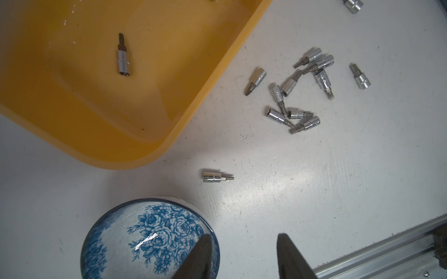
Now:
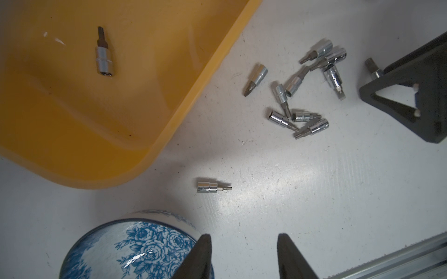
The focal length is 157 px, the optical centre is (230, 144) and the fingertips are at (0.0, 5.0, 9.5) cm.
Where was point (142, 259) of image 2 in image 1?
[151, 244]
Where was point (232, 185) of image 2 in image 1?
[234, 176]
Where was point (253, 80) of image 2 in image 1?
[254, 81]
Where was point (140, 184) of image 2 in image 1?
[151, 174]
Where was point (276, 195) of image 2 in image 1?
[274, 186]
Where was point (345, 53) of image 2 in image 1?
[333, 60]
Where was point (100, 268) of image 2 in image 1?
[114, 249]
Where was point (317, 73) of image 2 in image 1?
[309, 76]
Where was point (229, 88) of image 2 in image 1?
[232, 88]
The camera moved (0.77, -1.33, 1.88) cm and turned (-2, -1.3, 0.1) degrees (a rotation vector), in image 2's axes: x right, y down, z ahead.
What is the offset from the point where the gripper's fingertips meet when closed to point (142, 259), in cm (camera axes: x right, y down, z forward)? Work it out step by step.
In image 1: (151, 244)
Lens distortion: small
With the camera's turn undone = (151, 244) rotated by (2, 1.3, -0.1) degrees = (157, 236)
Shift in y = 236 - 259 = -23 px
Pixels from centre = 236 - 144 = 92 px
Depth = (focal length × move down - pixels from centre × move ahead) / shift = (157 × (-1.33) - 92 × 1.88) / (-23) = (-208.81 - 172.96) / (-23) = -381.77 / (-23) = 16.6 cm
Right of the camera ≈ -9.4 cm
Down from the camera ≈ 11.5 cm
Offset = (right, down, depth) - fingertips = (-9.4, 11.5, 16.6) - (0.0, 5.0, 9.5) = (-9.4, 6.5, 7.1) cm
Between the fingers? no
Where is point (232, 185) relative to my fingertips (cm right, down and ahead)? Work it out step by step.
In image 1: (234, 176)
Lens distortion: small
With the camera's turn undone = (234, 176) rotated by (2, 1.3, -0.1) degrees = (238, 170)
Shift in y = 170 - 185 = -15 px
Pixels from centre = 170 - 144 = 26 px
Depth = (focal length × move down - pixels from centre × move ahead) / shift = (157 × (-1.33) - 26 × 1.88) / (-15) = (-208.81 - 48.88) / (-15) = -257.69 / (-15) = 17.2 cm
Right of the camera ≈ 0.3 cm
Down from the camera ≈ 4.3 cm
Offset = (right, down, depth) - fingertips = (0.3, 4.3, 17.2) - (0.0, 5.0, 9.5) = (0.3, -0.7, 7.7) cm
Between the fingers? no
